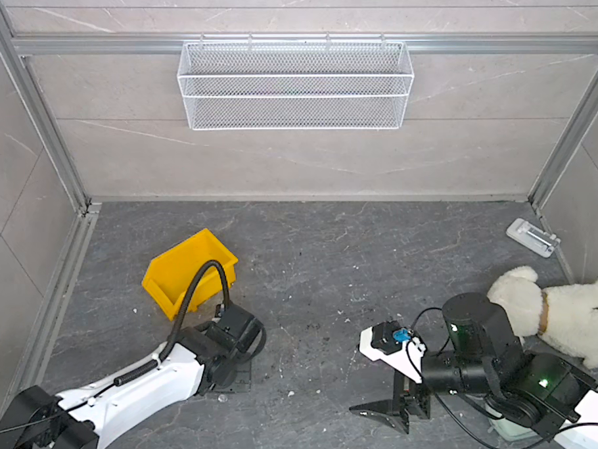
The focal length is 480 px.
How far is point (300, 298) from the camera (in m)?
1.042
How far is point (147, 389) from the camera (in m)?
0.532
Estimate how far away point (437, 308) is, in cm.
60.0
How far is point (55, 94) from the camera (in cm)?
104.0
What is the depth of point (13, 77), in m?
0.966
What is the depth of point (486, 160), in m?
1.180
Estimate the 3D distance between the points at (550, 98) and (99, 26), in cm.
95.3
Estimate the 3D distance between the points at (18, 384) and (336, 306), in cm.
67.3
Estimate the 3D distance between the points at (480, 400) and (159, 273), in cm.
68.4
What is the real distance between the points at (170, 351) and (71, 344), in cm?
48.5
